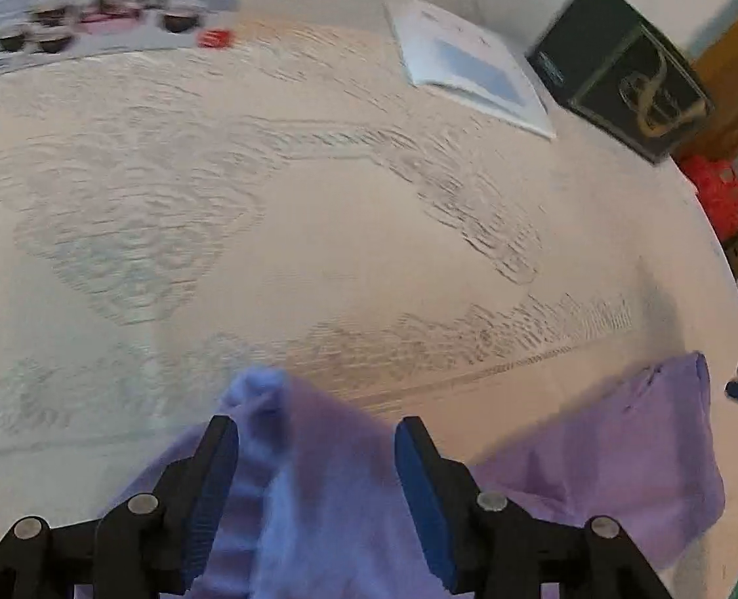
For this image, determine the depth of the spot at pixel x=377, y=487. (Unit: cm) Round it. 14cm, roughly.
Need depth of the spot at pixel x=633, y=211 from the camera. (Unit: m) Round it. Maybe 0.36m.
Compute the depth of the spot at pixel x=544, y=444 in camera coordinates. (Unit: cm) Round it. 20cm.
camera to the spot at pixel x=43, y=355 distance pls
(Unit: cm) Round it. It's about 13cm away.
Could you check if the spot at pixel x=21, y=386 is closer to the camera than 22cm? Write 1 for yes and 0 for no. 1
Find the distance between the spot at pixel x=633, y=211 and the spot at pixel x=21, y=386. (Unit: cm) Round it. Best guess: 50cm.
